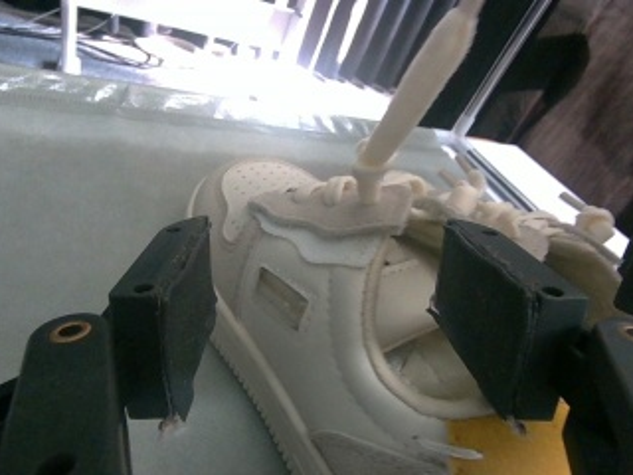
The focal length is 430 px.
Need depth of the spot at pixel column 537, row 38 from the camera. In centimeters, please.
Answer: 137.7
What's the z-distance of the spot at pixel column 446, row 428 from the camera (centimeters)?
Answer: 10.0
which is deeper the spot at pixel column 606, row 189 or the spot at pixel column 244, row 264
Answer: spot at pixel column 606, row 189
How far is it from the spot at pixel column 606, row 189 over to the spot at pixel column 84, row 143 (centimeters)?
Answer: 132.7
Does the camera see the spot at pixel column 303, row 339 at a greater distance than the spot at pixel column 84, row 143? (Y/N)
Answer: N.
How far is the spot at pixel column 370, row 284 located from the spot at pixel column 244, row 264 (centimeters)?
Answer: 4.2
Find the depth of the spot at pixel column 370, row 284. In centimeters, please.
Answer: 11.2
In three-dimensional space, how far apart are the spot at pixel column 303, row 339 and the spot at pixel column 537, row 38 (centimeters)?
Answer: 157.6
